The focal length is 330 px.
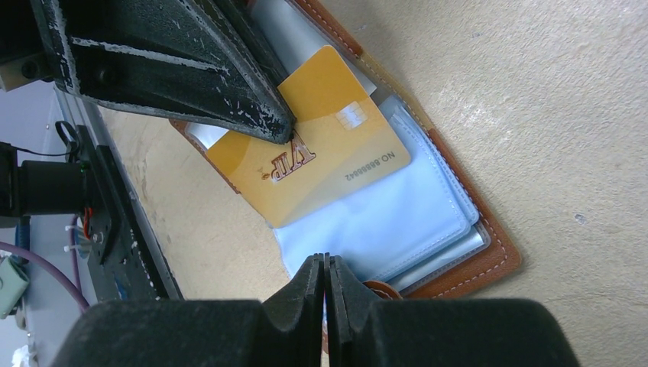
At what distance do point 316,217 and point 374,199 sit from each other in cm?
3.1

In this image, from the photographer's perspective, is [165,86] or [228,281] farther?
[228,281]

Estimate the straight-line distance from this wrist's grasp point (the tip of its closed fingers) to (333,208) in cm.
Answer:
1.8

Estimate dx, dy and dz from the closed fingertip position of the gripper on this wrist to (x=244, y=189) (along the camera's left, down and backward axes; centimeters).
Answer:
(3.9, -2.6, -1.0)

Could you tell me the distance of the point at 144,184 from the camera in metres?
0.323

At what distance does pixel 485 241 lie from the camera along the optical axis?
0.112 metres

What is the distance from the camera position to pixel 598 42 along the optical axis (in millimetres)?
98

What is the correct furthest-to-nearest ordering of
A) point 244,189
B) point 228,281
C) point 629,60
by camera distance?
1. point 228,281
2. point 244,189
3. point 629,60

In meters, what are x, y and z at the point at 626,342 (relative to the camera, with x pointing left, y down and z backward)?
(-0.084, 0.044, -0.093)

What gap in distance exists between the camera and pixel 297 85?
127 mm

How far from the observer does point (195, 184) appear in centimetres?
25.6

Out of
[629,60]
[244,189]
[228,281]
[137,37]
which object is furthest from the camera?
[228,281]

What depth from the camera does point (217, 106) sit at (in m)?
0.131

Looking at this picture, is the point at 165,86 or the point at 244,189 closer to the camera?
the point at 165,86

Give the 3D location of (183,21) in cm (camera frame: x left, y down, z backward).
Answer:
(5.0, -5.7, -11.2)

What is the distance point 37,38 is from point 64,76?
1.5 centimetres

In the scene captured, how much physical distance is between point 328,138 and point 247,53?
44mm

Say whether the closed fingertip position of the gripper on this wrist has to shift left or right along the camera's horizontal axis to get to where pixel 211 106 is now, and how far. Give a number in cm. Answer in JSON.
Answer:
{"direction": "left", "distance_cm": 4.5}

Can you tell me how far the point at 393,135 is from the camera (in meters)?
0.127

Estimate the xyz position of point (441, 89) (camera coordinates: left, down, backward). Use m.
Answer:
(-0.043, -0.039, -0.129)

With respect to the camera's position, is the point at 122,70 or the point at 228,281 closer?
the point at 122,70

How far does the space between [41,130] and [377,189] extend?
73.3 cm

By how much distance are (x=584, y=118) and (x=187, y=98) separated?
5.45 inches

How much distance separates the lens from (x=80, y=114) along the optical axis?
0.467m

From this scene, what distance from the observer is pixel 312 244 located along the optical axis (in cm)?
15.7

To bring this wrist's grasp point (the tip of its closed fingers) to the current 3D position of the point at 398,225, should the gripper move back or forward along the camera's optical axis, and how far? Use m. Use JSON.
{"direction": "back", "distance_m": 0.019}

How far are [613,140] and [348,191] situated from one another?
90 millimetres
